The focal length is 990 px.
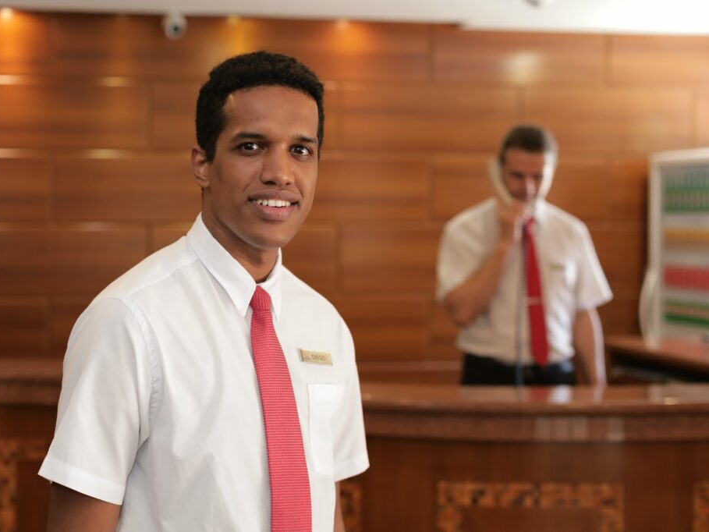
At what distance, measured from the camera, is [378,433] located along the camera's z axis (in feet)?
8.92

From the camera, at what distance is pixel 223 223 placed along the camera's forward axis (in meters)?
1.39

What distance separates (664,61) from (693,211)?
1.11 meters

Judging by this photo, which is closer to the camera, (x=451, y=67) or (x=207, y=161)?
(x=207, y=161)

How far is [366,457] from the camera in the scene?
1606mm

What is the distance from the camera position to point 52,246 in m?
5.93

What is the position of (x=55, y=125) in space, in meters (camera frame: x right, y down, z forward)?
(-1.79, -0.84, 5.89)

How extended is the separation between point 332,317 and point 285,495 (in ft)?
1.04

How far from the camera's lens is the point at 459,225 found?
378cm

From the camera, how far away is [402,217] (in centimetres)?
622

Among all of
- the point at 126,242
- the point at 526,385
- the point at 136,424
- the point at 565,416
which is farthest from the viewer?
the point at 126,242

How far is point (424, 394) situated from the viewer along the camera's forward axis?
2.81 metres

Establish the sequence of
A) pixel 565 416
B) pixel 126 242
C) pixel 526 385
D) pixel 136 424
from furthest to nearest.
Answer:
pixel 126 242, pixel 526 385, pixel 565 416, pixel 136 424

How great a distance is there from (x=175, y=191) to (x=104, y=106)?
655 mm

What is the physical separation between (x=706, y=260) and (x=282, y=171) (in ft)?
16.5

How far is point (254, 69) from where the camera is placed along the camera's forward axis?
1.34 m

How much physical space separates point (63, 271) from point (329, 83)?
78.2 inches

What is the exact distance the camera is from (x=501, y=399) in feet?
8.95

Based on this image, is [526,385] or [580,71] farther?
[580,71]

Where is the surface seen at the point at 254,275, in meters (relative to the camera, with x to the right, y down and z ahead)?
(-0.15, 0.01, 1.44)

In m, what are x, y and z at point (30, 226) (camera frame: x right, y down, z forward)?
(-1.95, -0.24, 5.91)

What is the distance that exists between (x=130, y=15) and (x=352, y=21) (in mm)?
1352
